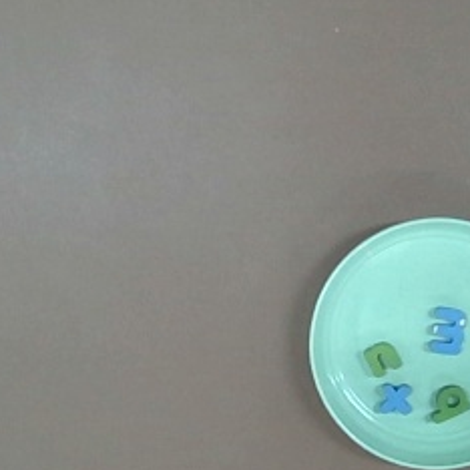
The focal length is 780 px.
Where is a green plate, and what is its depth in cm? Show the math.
Pixel: (440, 296)
Edge pixels: (436, 219), (436, 468)
Apparent size = 468 − 219 = 249 px
True size ≈ 19.9 cm
Depth = focal length × true size / apparent size = 780 × 19.9 / 249 = 62.3 cm
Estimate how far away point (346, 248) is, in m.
0.632
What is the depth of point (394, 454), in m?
0.624
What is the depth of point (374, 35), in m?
0.619
